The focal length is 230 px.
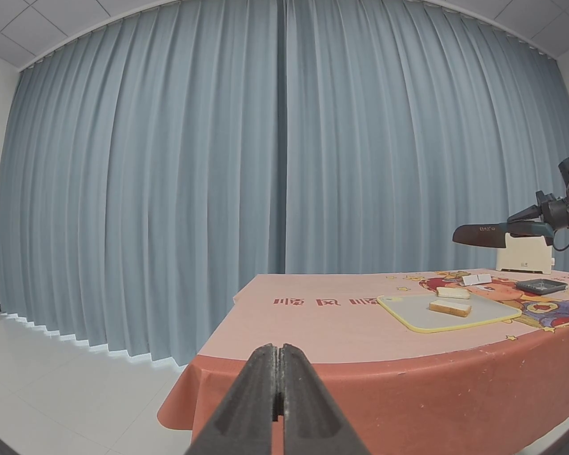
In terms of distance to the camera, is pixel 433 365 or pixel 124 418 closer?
pixel 433 365

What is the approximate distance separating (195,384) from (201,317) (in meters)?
1.224

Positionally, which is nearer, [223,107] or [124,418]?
[124,418]

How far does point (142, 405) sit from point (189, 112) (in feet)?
5.639

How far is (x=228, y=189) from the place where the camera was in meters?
1.293

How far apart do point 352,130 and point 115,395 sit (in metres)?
2.050

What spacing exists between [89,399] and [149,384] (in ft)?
1.192

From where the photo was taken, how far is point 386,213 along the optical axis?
4.227 ft

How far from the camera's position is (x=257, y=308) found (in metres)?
0.444

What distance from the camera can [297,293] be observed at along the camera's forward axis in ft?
1.836

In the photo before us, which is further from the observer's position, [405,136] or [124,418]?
[405,136]

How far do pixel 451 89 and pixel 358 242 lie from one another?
51.15 inches

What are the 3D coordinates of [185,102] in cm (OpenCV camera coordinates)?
(-61.9, -80.1, 127.7)

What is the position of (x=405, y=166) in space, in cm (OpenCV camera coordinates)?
(73.3, -36.4, 128.7)

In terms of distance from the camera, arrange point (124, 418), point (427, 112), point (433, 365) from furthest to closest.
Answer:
point (427, 112) → point (124, 418) → point (433, 365)

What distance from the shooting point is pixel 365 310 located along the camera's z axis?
43.1 cm

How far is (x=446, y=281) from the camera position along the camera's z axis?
0.627m

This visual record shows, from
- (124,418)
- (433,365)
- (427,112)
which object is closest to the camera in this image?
(433,365)

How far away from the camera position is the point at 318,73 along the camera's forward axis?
127.4 cm

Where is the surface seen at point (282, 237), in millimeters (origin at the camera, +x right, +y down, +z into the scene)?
(-12, 59, 1284)

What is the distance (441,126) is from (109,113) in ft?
7.563

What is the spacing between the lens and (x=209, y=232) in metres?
1.292

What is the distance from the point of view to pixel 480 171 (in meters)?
1.265
